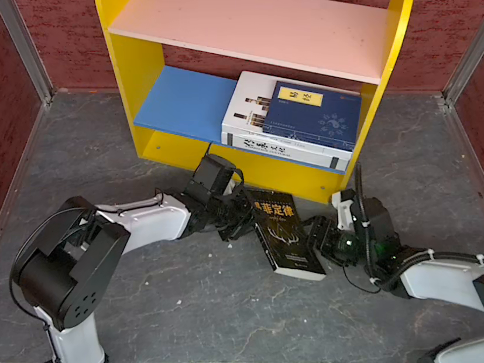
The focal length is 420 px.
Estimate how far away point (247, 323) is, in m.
0.834
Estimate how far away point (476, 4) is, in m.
1.069
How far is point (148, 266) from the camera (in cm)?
91.1
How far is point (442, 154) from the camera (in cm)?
111.3
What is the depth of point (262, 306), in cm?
85.4
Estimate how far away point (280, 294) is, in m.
0.870
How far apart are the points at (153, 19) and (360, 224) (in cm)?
53.1
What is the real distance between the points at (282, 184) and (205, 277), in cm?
29.1
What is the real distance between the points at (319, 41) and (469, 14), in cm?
57.9
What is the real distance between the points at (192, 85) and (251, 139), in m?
0.265
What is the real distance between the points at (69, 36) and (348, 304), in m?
0.946
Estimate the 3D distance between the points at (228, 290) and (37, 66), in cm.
80.6
